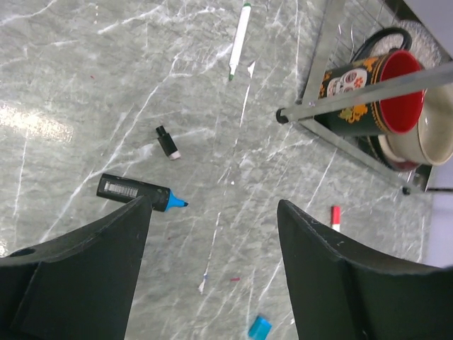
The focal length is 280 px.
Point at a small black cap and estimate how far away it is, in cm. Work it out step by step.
Location: (168, 142)
Edge pixels: (158, 127), (175, 158)
Size in pixels = √((175 - 158)² + (158 - 127)²) = 35 px
Physical size ≈ 4.0 cm
Distance from the camera = focal length · physical size / size in pixels = 280 · 4.0 / 35 = 32.0 cm
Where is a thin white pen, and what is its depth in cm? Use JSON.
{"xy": [239, 39], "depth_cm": 37.3}
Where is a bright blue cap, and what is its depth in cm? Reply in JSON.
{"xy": [259, 326], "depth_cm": 38.3}
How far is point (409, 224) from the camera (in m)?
0.620
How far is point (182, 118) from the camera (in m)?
0.335
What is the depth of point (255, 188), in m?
0.391
